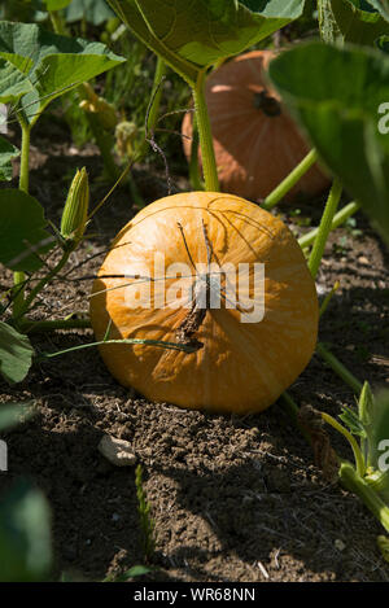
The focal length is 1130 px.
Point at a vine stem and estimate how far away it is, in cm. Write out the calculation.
Location: (23, 187)
Endpoints: (18, 314), (23, 117)
Span in the image = √((23 − 18)² + (314 − 117)²) = 197 px
Actual span ≈ 25.0 cm
Depth = focal length × actual span / span in the image = 1130 × 25.0 / 197 = 143.4 cm
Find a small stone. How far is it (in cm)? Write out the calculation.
Location: (117, 451)
Endpoints: (100, 441), (134, 463)
Span in the image = √((134 − 100)² + (463 − 441)²) = 40 px
Actual span ≈ 4.5 cm
Depth = focal length × actual span / span in the image = 1130 × 4.5 / 40 = 127.1 cm
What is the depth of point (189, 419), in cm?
133.5
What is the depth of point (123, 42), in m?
2.05
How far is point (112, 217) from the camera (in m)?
1.84
